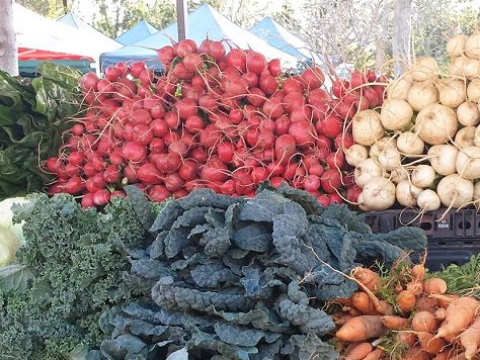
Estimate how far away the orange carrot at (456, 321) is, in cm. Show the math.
Endpoints: (466, 296), (451, 340)
Real size ≈ 11.9 cm
Apparent size = √((466 - 451)² + (340 - 296)²) = 46 px
Focal length ≈ 830 px
Distance from the camera = focal length · real size / apparent size = 830 · 11.9 / 46 = 214.7 cm
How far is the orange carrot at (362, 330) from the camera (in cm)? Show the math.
Endpoints: (335, 333), (383, 326)
Real size ≈ 13.4 cm
Apparent size = √((383 - 335)² + (333 - 326)²) = 49 px
Distance from the camera = focal length · real size / apparent size = 830 · 13.4 / 49 = 227.0 cm
